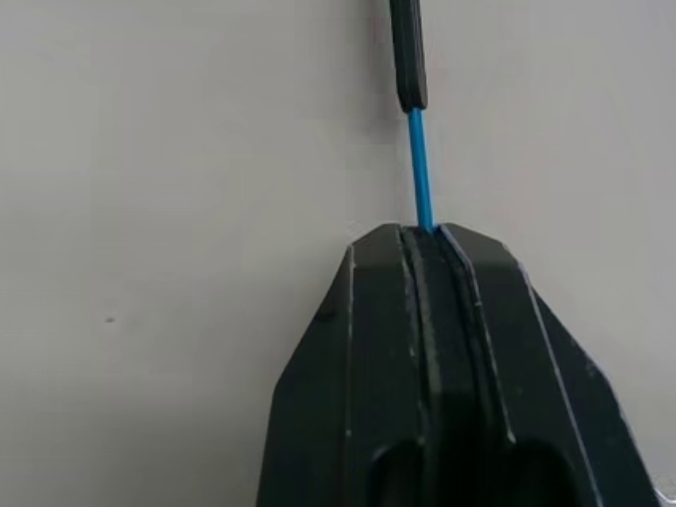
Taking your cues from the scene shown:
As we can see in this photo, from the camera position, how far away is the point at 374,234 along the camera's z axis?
8.1 centimetres

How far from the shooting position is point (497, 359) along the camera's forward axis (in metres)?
0.060

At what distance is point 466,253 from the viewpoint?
0.240ft

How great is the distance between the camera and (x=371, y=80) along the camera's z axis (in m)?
0.120
